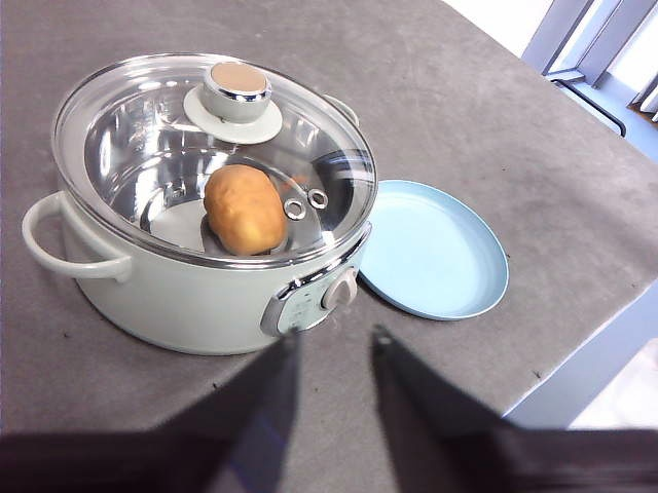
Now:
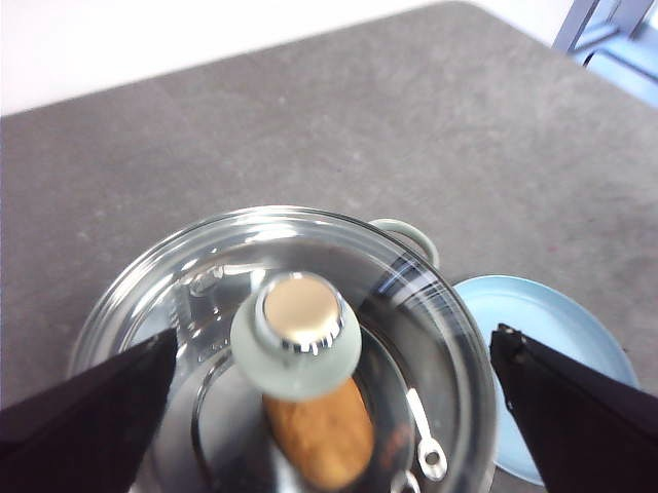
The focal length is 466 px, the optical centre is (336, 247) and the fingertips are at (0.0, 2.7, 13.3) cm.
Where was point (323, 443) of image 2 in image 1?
[245, 211]
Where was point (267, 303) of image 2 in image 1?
[214, 70]
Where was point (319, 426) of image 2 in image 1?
[243, 200]
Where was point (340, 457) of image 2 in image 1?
[257, 224]
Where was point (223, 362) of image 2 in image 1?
[178, 181]
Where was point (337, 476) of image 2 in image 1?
[253, 237]
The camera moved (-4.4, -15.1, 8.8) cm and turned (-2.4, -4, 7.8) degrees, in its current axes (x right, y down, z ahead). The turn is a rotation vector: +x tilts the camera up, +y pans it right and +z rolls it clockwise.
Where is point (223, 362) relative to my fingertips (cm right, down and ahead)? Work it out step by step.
In image 1: (178, 181)
Lens distortion: small
With the camera's turn undone = (178, 181) rotated by (2.4, 4, -7.8) degrees = (204, 182)
Parallax in y = 182 − 362 = -180 px
Pixels from centre = 182 − 247 = -65 px
Depth = (focal length × move down − pixels from centre × move ahead) ÷ parallax = (466 × (-15.1) − (-65) × 8.8) ÷ (-180) = (-7036.6 − (-572)) ÷ (-180) = -6464.6 ÷ (-180) = 35.9 cm
Right of the camera = (x − centre x) × depth ÷ focal length = (223 − 336) × 35.9 ÷ 466 = -8.7 cm
Down from the camera = (y − centre y) × depth ÷ focal length = (362 − 247) × 35.9 ÷ 466 = 8.9 cm
Offset = (right, down, depth) − fingertips = (-8.7, 8.9, 35.9) − (0.0, 2.7, 13.3) = (-8.7, 6.2, 22.6) cm
Is that point where the fingertips would close? no
